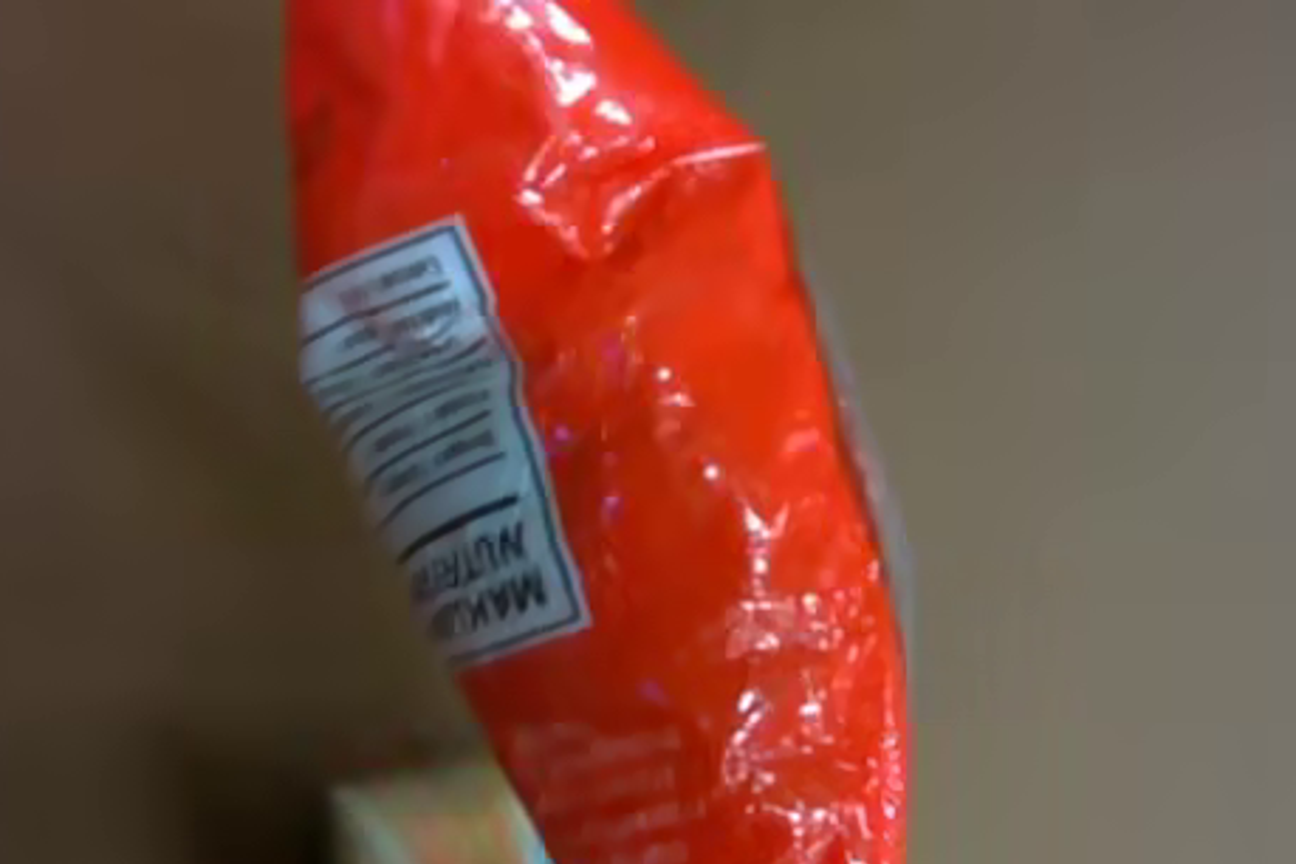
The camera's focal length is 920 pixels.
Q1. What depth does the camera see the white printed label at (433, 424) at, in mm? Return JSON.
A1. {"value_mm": 64}

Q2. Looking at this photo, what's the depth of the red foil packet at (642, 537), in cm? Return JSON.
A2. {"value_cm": 6.2}

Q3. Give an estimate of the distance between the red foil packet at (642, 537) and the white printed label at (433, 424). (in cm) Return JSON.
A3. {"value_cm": 1.7}

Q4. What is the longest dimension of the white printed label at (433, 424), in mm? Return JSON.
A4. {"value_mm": 30}

